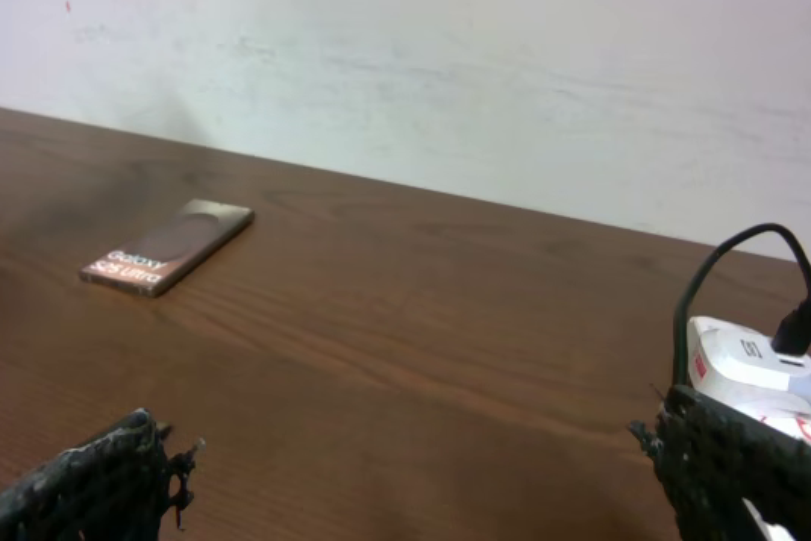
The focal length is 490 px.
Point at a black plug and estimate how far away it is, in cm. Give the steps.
Pixel: (799, 323)
Edges: (785, 353), (810, 303)
Size in pixels = sqrt((810 - 785)**2 + (353 - 303)**2) = 56 px
Actual size ~ 3.4 cm
Depth = focal length * actual size / size in pixels = 490 * 3.4 / 56 = 29.8 cm
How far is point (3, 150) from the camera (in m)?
0.65
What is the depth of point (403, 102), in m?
0.59
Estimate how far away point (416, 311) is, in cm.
41.0
